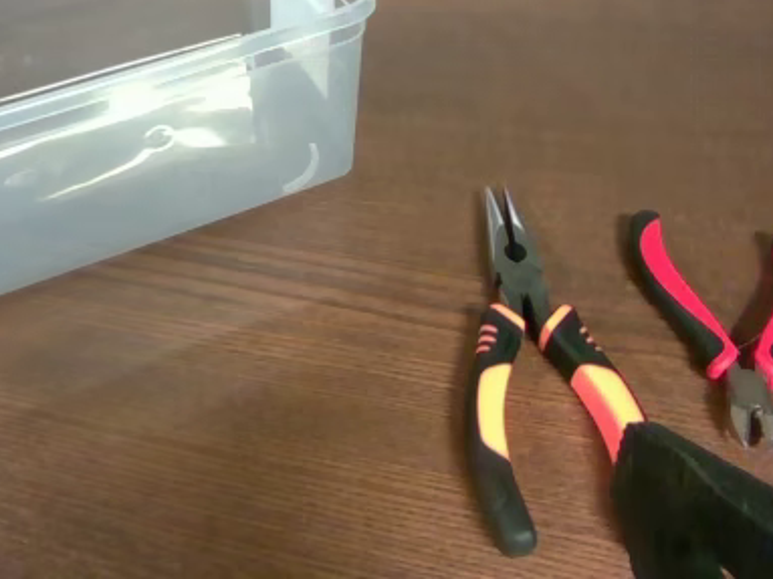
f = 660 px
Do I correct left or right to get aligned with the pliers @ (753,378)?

Right.

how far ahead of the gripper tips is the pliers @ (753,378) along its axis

12 cm.

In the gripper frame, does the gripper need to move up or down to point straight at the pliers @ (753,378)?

Down.

